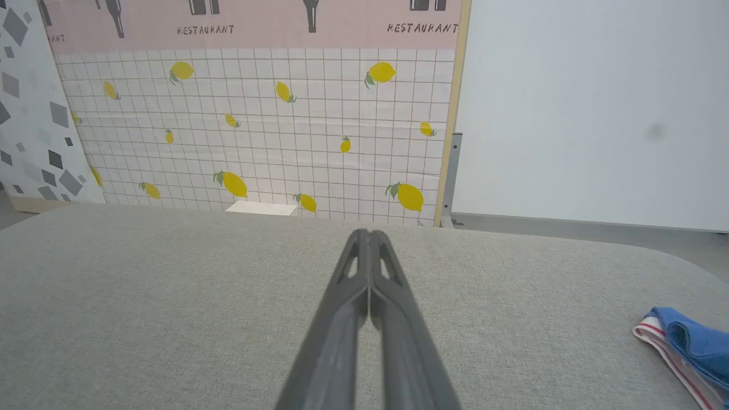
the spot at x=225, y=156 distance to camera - 90.9 centimeters.
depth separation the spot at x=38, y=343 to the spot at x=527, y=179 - 73.6 centimeters.
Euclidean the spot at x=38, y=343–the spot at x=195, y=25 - 80.2 centimeters.
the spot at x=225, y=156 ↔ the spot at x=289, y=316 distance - 77.0 centimeters.
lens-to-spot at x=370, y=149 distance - 83.0 centimeters.
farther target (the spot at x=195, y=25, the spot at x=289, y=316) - The spot at x=195, y=25.
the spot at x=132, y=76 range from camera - 84.6 centimeters.
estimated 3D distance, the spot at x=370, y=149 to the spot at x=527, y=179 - 51.7 centimeters.
